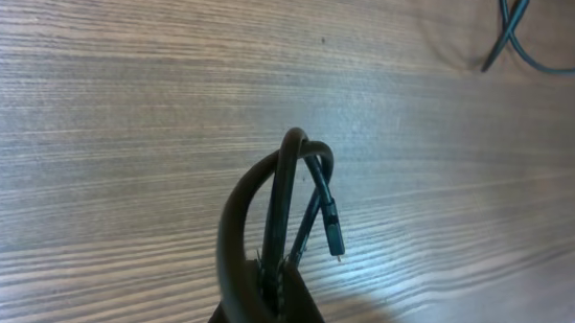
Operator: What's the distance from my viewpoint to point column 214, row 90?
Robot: 241 mm
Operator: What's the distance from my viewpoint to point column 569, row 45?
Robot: 440 mm
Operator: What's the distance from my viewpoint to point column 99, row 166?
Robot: 215 mm
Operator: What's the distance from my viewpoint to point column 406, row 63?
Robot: 321 mm
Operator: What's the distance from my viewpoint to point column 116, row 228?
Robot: 228 mm
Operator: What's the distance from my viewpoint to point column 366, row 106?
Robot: 309 mm
